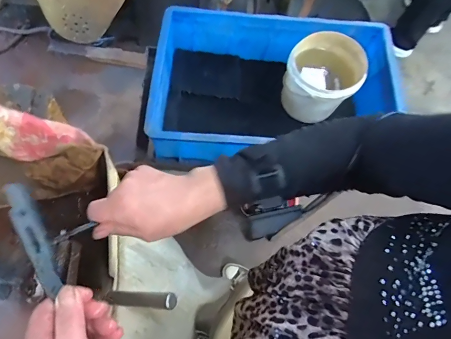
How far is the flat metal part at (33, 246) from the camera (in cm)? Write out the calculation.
Endpoints: (10, 183), (55, 299)
Physical size ≈ 10.5 cm
Size in the image = √((55 − 10)² + (299 − 183)²) = 124 px
Focal length ≈ 320 px
Distance = focal length × physical size ÷ size in the image = 320 × 10.5 ÷ 124 = 27.1 cm
